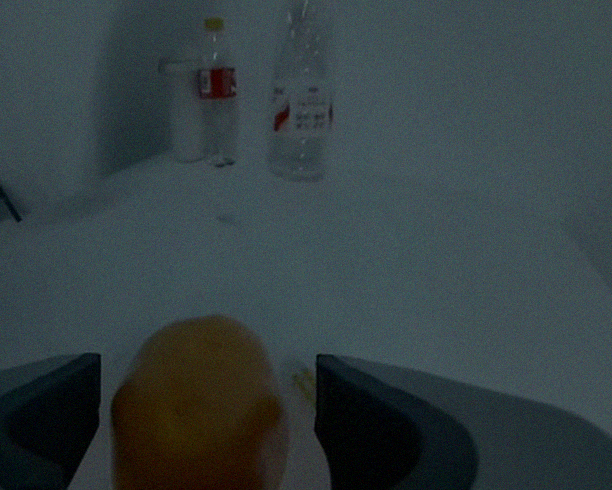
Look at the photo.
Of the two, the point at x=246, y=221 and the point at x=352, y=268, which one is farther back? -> point at x=246, y=221
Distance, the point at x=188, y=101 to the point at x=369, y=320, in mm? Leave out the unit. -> 438
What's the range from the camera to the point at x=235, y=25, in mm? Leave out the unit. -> 362
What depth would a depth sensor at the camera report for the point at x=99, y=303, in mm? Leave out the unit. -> 174
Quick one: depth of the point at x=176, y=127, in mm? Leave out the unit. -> 418
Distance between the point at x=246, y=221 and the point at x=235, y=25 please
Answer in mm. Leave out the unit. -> 358
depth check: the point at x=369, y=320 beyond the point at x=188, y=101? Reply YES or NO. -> NO
